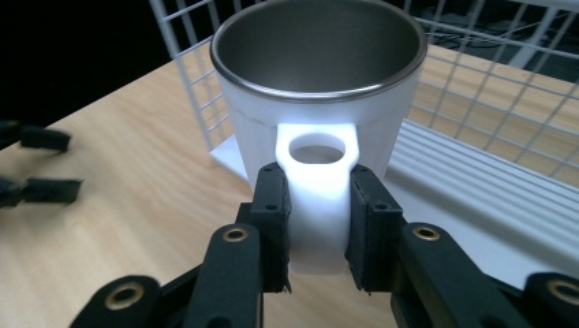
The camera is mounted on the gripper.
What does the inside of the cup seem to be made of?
Metal, likely stainless steel
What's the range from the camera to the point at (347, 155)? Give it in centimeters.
8.9 cm.
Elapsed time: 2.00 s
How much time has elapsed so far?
2.00 s
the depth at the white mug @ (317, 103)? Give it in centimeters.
9.3 cm.
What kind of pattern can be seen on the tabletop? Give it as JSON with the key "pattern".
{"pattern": "wood grain"}
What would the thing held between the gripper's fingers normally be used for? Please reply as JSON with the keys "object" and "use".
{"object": "mug", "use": "holding drinks"}
